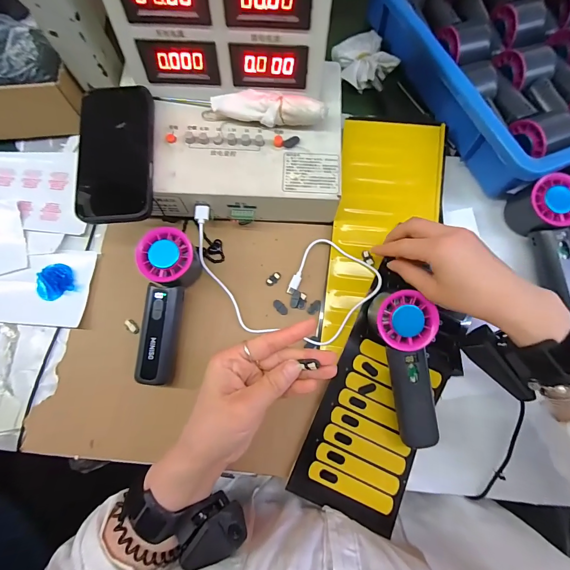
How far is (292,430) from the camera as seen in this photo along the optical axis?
1.106 ft

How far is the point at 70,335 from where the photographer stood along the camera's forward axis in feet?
1.198

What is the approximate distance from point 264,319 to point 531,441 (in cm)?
30.8

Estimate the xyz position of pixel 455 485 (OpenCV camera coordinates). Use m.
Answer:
(0.180, 0.212, 0.345)

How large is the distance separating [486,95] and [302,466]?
0.690m

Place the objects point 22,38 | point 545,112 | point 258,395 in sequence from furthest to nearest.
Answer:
point 545,112 > point 22,38 > point 258,395

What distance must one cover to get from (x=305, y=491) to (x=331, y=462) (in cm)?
3.8

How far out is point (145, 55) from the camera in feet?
1.041

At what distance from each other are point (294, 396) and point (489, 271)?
0.708ft

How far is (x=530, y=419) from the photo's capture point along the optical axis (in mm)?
339

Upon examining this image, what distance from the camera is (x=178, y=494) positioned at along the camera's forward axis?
0.250 m

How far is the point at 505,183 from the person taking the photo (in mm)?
382

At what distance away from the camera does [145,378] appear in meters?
0.327

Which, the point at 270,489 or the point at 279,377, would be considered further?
the point at 270,489

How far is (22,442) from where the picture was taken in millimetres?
340

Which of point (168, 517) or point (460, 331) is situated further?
point (460, 331)

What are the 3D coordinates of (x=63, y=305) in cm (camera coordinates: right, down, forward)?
(-31.0, 2.8, 45.8)

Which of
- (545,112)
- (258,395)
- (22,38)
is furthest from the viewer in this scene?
(545,112)

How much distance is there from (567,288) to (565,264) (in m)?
0.026

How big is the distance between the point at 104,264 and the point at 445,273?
0.348 m

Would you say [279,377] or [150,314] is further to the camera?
[150,314]

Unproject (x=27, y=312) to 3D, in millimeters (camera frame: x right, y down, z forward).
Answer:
(-344, 37, 437)

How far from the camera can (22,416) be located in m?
0.347
